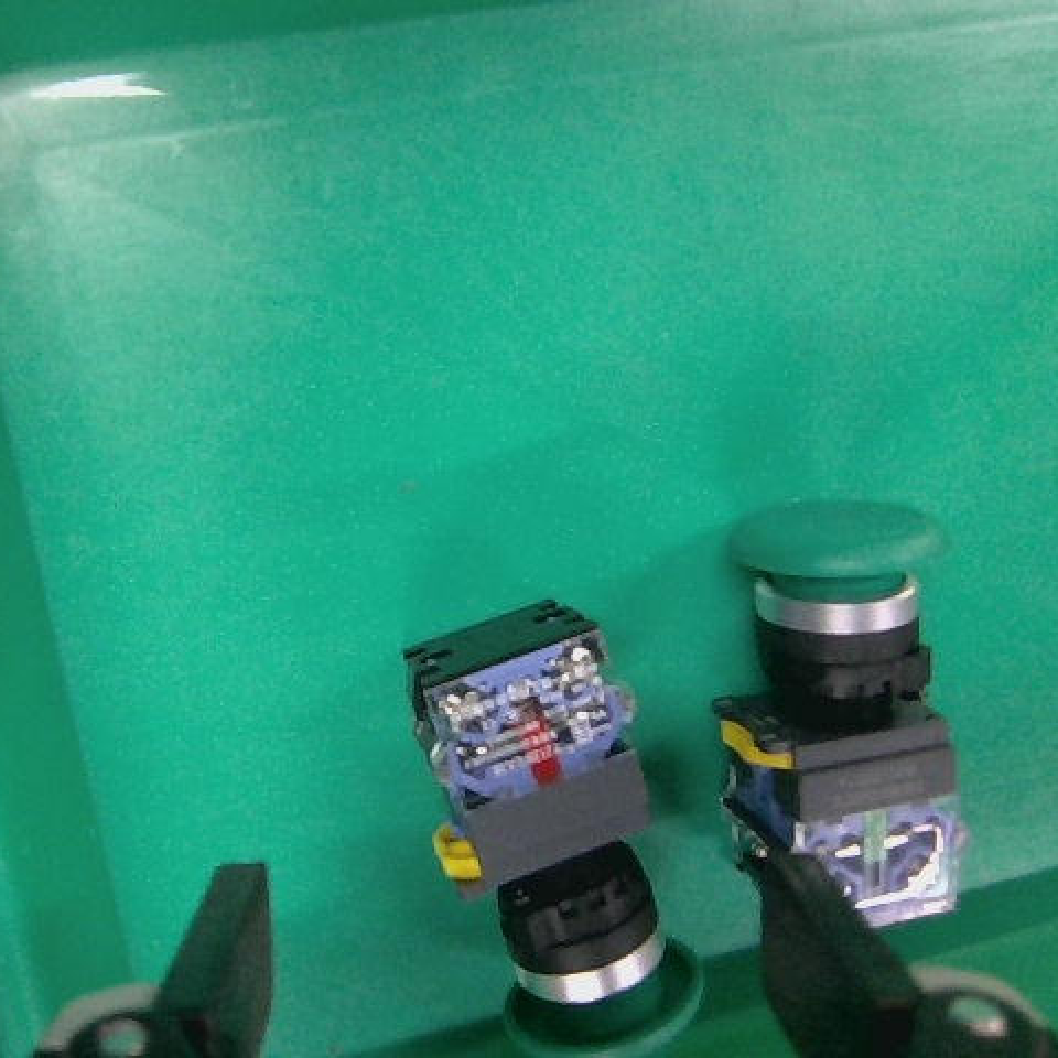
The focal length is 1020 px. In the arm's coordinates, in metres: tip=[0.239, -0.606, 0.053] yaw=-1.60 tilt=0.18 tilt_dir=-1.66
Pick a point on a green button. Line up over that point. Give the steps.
Green button: pixel (530, 763)
Where the gripper would land: (485, 849)
Offset right in the picture ≈ 0.009 m
Offset up in the picture ≈ 0.015 m
Picture right, in the arm's axes = (cos(yaw), sin(yaw)) = (cos(-1.60), sin(-1.60)) = (-0.029, -1.000)
Picture up, in the arm's axes = (-sin(yaw), cos(yaw)) = (1.000, -0.029)
Move = offset right · picture right + offset up · picture up = 0.009 · (-0.029, -1.000) + 0.015 · (1.000, -0.029) = (0.015, -0.009) m
Goal = tip + move = (0.239, -0.606) + (0.015, -0.009) = (0.254, -0.615) m
Distance to move = √(0.015² + (-0.009)²) = 0.017 m
Lined up to begin with (within 0.02 m)? 0.017 < 0.02, so yes
